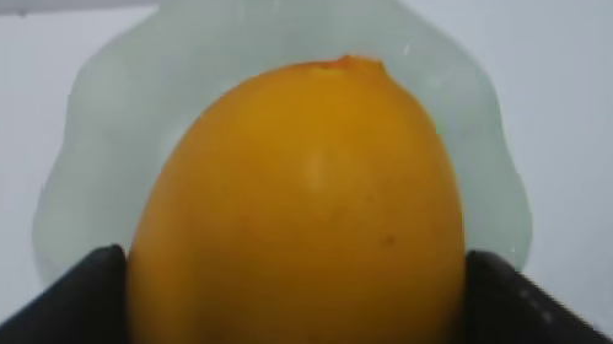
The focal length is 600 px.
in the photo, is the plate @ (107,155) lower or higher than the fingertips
Higher
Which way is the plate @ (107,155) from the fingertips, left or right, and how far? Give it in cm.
Left: 8.2 cm
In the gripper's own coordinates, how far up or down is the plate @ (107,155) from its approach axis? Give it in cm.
Down: 3.4 cm
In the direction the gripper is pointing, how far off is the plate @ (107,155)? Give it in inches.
6.1 in
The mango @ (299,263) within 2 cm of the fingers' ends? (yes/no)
No
